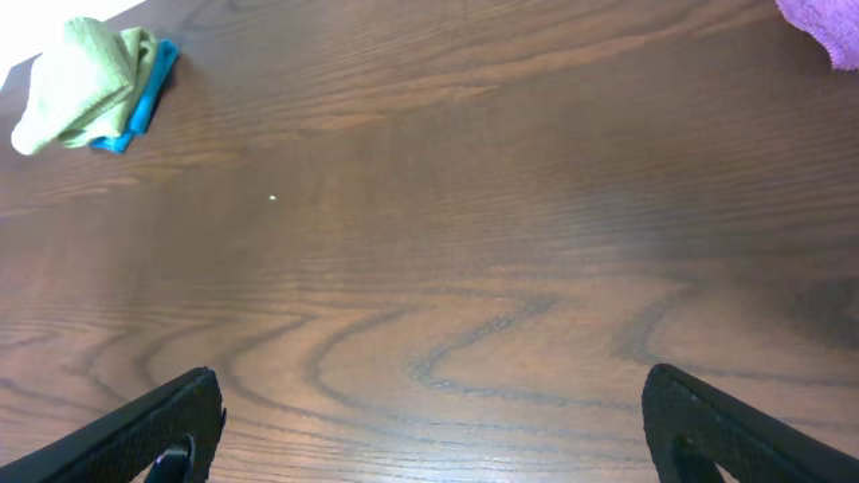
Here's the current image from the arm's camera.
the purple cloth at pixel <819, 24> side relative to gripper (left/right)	Right
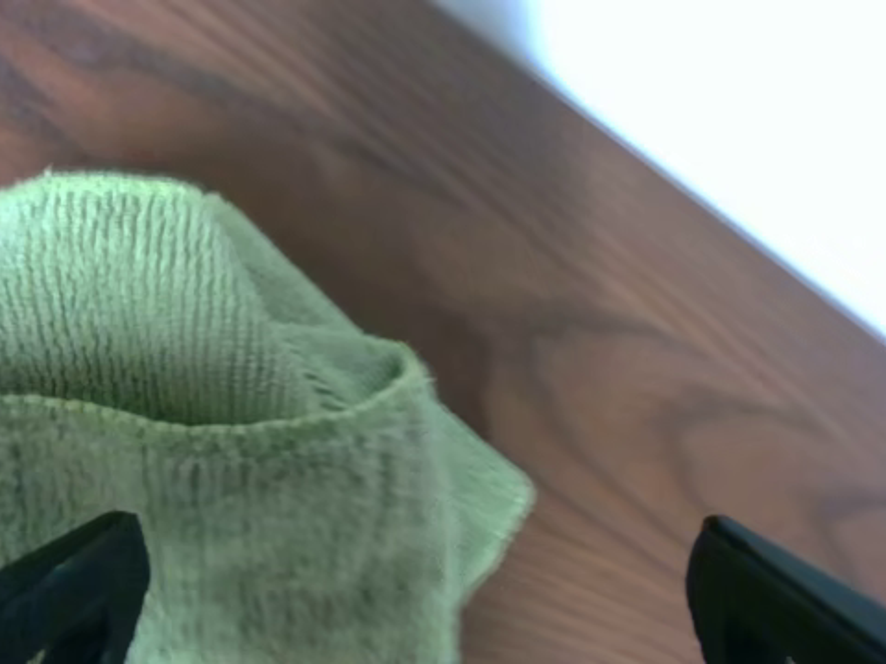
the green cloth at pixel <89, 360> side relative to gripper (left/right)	Left
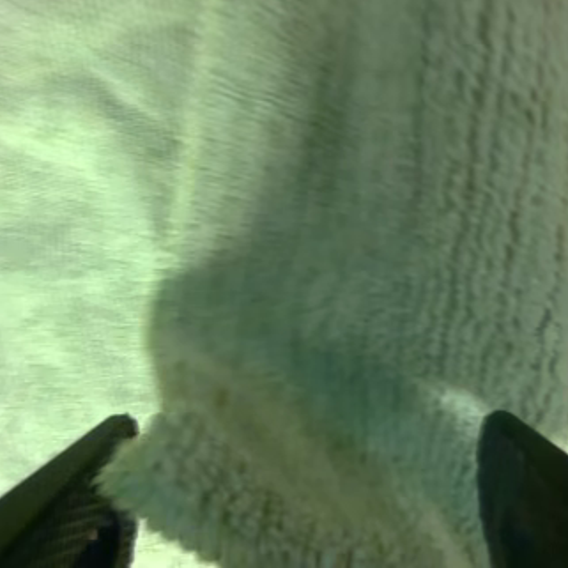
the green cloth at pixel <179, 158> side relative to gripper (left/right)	Left
